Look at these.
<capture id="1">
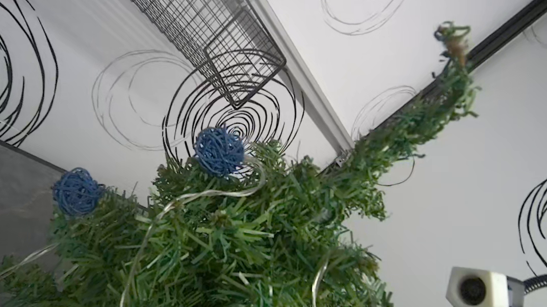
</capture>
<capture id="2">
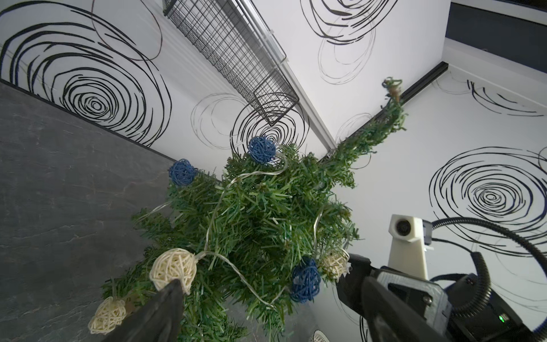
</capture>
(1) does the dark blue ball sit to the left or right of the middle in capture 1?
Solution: left
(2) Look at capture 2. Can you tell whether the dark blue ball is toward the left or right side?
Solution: left
